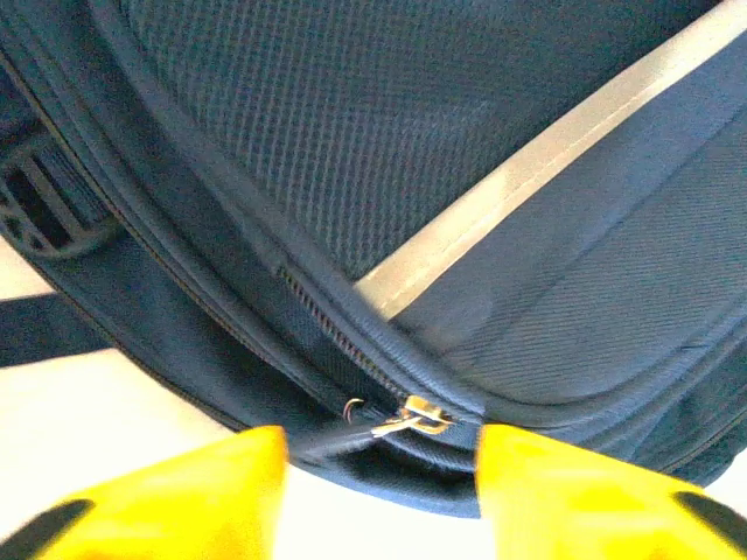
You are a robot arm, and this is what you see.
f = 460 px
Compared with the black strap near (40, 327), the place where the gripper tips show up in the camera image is lower.
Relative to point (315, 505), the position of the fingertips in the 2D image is higher.
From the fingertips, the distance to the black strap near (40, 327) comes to 5.5 inches.
